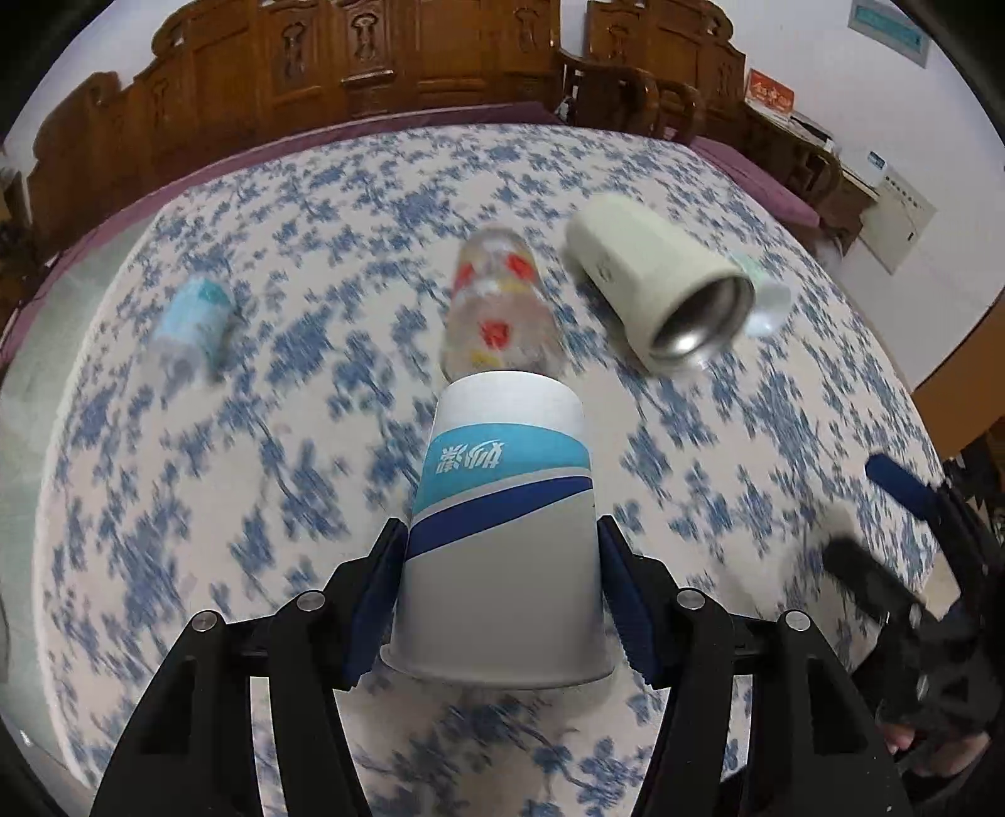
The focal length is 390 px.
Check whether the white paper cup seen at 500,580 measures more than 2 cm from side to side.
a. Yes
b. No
a
